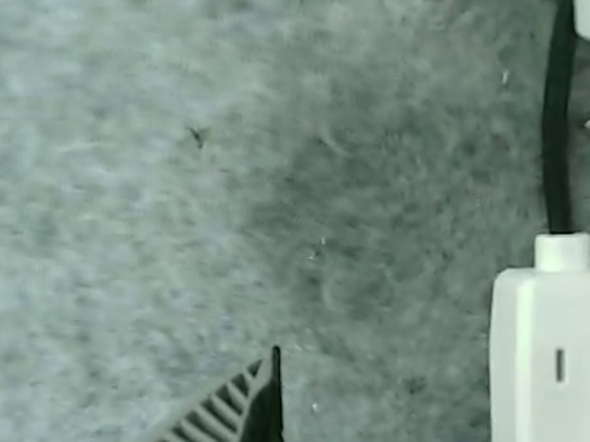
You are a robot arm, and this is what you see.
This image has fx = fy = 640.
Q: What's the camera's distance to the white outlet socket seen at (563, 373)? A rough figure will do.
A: 10 centimetres.
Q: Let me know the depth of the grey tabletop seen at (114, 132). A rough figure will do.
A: 11 centimetres.
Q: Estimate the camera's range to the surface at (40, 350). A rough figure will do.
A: 12 centimetres.
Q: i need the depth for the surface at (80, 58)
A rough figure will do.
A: 11 centimetres.
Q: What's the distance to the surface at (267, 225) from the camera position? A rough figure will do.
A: 11 centimetres.
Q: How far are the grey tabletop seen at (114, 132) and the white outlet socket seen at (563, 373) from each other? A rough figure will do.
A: 8 centimetres.
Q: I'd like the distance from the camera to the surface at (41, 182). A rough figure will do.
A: 11 centimetres.
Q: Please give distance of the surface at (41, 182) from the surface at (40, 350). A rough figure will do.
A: 3 centimetres.
